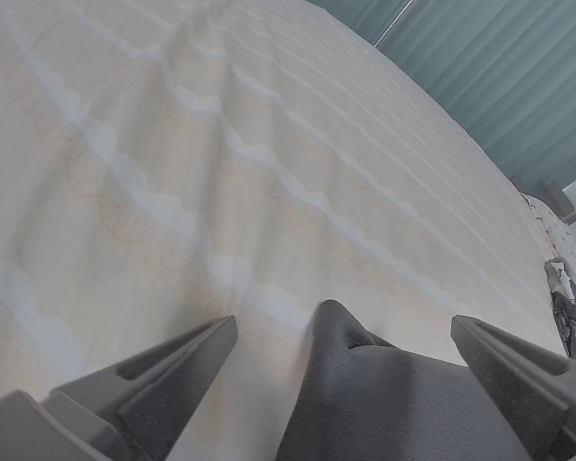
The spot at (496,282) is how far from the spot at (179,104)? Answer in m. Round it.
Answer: Approximately 0.40 m
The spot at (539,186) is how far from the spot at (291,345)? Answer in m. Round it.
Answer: Approximately 2.06 m
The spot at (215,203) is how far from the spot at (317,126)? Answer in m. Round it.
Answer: Approximately 0.14 m
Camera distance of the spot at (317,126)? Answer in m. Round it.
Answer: Approximately 0.21 m
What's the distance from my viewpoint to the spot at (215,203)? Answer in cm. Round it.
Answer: Approximately 12 cm
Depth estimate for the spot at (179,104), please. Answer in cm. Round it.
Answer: Approximately 14 cm
